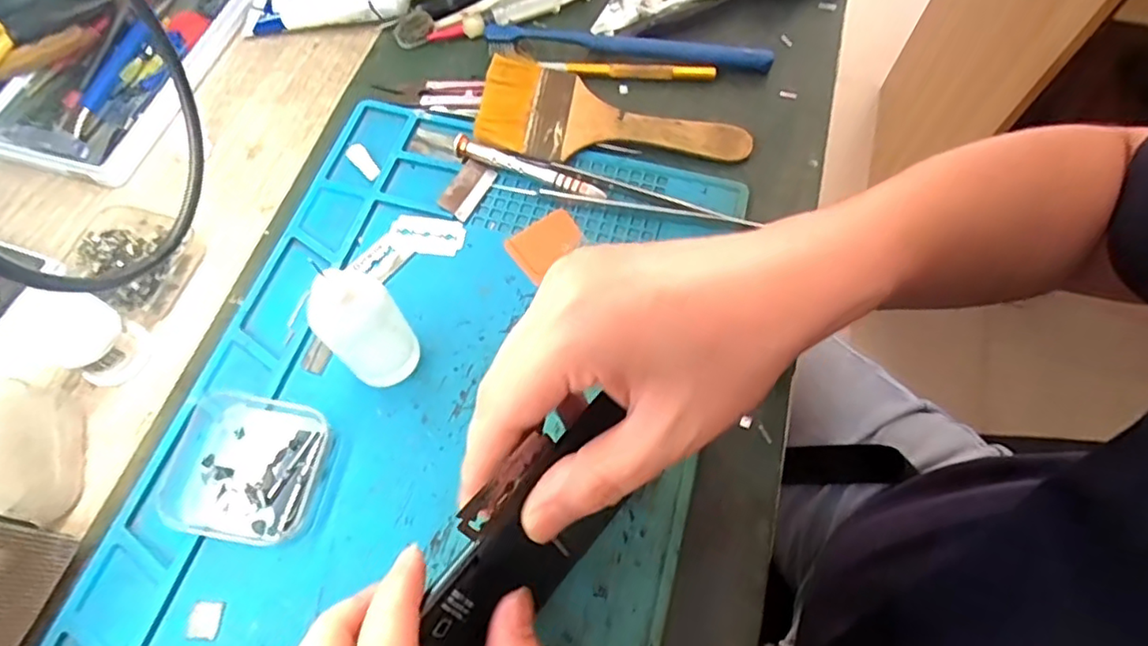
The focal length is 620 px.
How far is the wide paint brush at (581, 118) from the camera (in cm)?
37.3
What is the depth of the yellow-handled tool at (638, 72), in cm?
40.4
